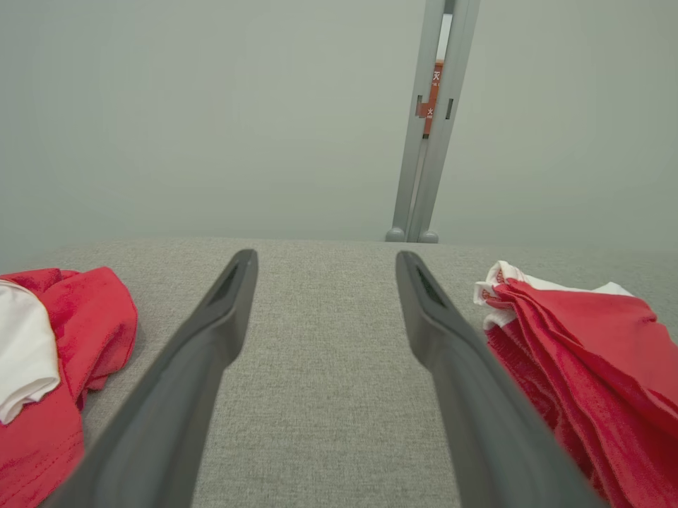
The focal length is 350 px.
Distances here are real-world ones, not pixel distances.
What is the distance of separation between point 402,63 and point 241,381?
0.561 meters

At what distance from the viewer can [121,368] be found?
218 millimetres

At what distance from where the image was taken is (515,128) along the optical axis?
2.069ft

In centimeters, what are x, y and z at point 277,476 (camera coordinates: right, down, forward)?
(-3.1, 11.5, 17.7)

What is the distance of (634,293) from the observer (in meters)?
0.348

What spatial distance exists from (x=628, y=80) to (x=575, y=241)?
318 mm

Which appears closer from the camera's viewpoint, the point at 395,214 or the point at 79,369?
the point at 79,369

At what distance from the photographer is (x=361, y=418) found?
0.208m

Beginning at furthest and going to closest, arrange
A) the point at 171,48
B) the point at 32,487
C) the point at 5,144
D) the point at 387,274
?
the point at 5,144
the point at 171,48
the point at 387,274
the point at 32,487

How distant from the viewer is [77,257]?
13.68 inches

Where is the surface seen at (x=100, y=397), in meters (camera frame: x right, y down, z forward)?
(-0.148, 0.090, 0.204)

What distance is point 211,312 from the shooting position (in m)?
0.077

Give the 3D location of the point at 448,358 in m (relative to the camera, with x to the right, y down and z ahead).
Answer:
(0.023, 0.022, 0.076)

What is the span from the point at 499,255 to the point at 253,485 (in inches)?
13.72

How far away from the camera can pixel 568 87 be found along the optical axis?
0.599 m

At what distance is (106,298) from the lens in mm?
238

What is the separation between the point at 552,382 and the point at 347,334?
0.436 feet

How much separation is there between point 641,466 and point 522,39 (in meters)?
0.628

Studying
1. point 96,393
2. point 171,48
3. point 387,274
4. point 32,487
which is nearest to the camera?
point 32,487

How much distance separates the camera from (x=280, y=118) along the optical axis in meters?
0.603

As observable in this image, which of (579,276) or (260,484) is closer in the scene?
(260,484)

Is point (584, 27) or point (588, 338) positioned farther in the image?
point (584, 27)

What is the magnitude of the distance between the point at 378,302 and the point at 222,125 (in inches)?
18.66
